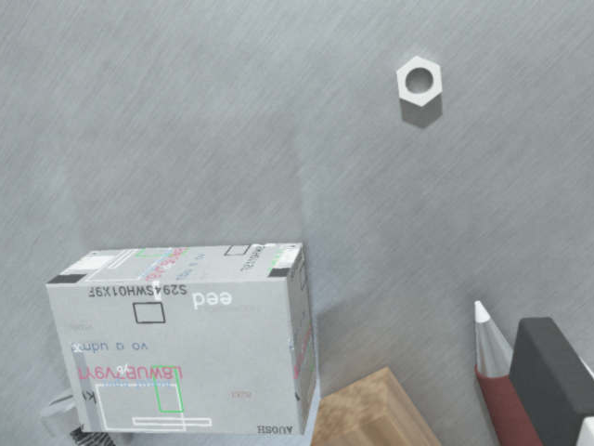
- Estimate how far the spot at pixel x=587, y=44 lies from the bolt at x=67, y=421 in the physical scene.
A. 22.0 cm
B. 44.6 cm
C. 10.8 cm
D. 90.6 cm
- A. 22.0 cm
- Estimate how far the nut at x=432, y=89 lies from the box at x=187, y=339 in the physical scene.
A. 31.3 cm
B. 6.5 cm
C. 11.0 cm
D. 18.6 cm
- C. 11.0 cm
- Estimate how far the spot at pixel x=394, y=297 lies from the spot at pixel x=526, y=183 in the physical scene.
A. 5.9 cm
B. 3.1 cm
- A. 5.9 cm
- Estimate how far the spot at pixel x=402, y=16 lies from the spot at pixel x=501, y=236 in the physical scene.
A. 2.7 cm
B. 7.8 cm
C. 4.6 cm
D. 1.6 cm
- B. 7.8 cm
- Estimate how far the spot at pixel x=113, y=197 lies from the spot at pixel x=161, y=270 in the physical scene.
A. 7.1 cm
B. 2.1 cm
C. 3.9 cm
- C. 3.9 cm
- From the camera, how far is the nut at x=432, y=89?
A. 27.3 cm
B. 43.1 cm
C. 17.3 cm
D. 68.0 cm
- C. 17.3 cm
